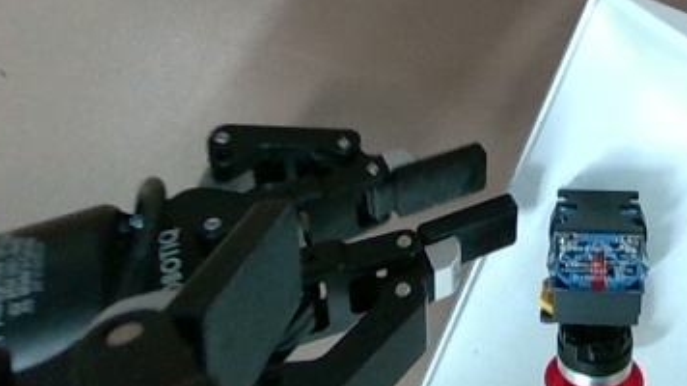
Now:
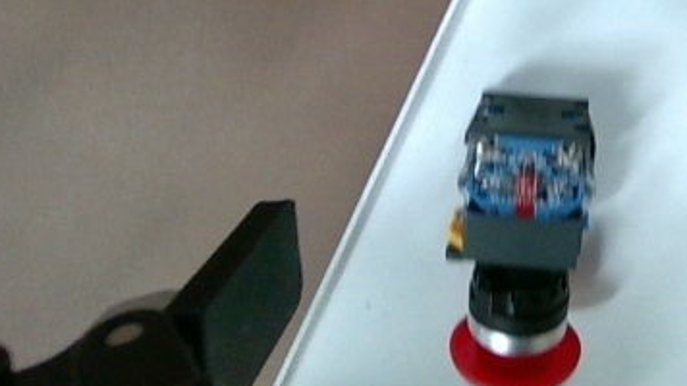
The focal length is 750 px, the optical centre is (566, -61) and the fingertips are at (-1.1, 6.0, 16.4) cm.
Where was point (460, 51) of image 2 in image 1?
[540, 162]
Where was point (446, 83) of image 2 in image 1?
[530, 186]
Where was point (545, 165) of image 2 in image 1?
[611, 252]
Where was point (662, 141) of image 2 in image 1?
out of view
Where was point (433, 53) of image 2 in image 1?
[520, 166]
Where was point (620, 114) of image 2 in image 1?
[664, 201]
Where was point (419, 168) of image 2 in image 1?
[514, 248]
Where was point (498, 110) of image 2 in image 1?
[572, 207]
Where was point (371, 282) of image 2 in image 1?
[478, 335]
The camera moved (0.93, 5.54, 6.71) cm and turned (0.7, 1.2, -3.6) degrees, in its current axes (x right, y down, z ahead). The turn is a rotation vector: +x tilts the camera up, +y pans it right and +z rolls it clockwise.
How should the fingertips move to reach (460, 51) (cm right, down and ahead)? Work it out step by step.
Match in image 1: (540, 162)
Lens distortion: small
With the camera's turn undone = (540, 162) rotated by (-0.7, -1.2, 3.6) degrees = (510, 170)
Disparity in y = 170 - 51 = 119 px
Pixels from centre = 170 - (-61) = 231 px
Depth = (focal length * move down - pixels from centre * move ahead) / disparity = (750 * 5.54 - 231 * 6.71) / 119 = (4155 - 1550.01) / 119 = 2604.99 / 119 = 21.9 cm
Right of the camera = (x - centre x) * depth / focal length = (460 - 566) * 21.9 / 750 = -3.1 cm
Down from the camera = (y - centre y) * depth / focal length = (51 - (-61)) * 21.9 / 750 = 3.3 cm
From the fingertips = (right, down, depth) - fingertips = (-3.1, 3.3, 21.9) - (-1.1, 6.0, 16.4) = (-2.0, -2.7, 5.5) cm
Is that point where the fingertips would close? no
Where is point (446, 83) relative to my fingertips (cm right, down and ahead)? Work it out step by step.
Match in image 1: (530, 186)
Lens distortion: small
With the camera's turn undone = (530, 186) rotated by (-0.7, -1.2, 3.6) degrees = (498, 193)
Disparity in y = 193 - 83 = 110 px
Pixels from centre = 193 - (-61) = 254 px
Depth = (focal length * move down - pixels from centre * move ahead) / disparity = (750 * 5.54 - 254 * 6.71) / 110 = (4155 - 1704.34) / 110 = 2450.66 / 110 = 22.3 cm
Right of the camera = (x - centre x) * depth / focal length = (446 - 566) * 22.3 / 750 = -3.6 cm
Down from the camera = (y - centre y) * depth / focal length = (83 - (-61)) * 22.3 / 750 = 4.3 cm
From the fingertips = (right, down, depth) - fingertips = (-3.6, 4.3, 22.3) - (-1.1, 6.0, 16.4) = (-2.5, -1.7, 5.9) cm
Is that point where the fingertips would close? no
